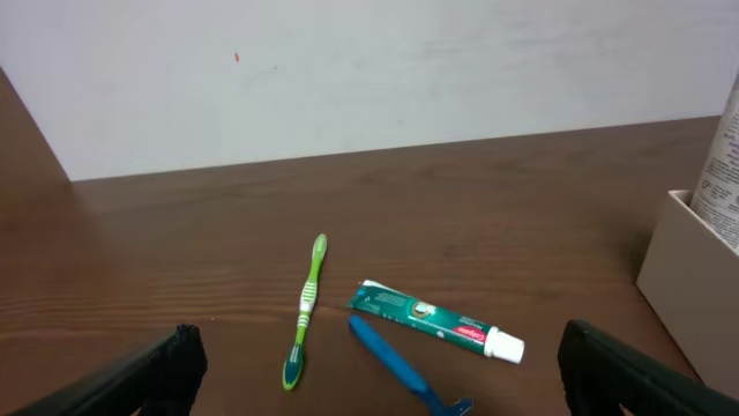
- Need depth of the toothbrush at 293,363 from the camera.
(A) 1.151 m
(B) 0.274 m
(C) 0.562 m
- B
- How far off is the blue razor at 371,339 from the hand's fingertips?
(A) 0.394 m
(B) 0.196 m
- B
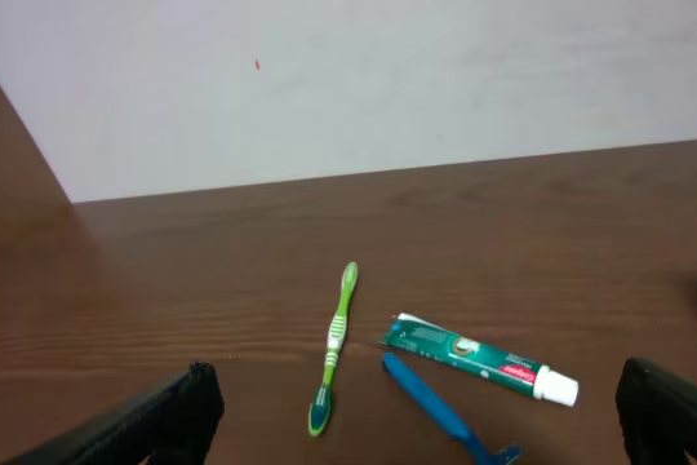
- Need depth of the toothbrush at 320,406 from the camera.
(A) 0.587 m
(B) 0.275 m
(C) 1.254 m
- B
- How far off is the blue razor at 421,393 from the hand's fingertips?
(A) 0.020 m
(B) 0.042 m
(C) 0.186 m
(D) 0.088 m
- C
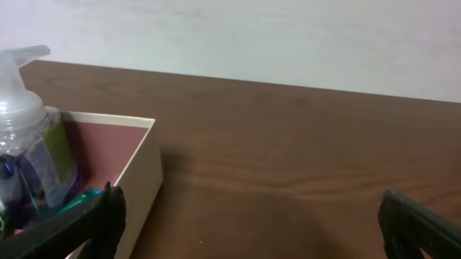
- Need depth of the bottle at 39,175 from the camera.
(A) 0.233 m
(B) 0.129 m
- A
